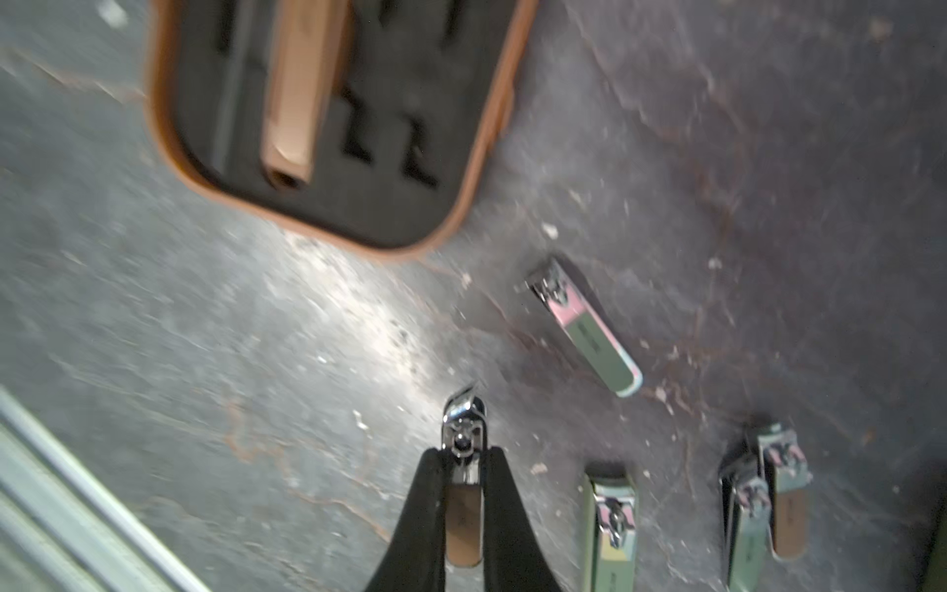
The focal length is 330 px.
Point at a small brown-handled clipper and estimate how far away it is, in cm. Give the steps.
Position in the image: (313, 23)
Edge pixels: (267, 88), (331, 95)
Span in pixels = √((331 - 267)² + (95 - 88)²) = 64 px
Real span ≈ 2.1 cm
Distance from the camera = focal length × real span / span in pixels = 330 × 2.1 / 64 = 10.8 cm
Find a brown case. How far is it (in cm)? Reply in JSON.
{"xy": [159, 105], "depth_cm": 10.5}
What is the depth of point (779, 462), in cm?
11.8
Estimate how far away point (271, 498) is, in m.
0.15
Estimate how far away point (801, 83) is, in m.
0.11
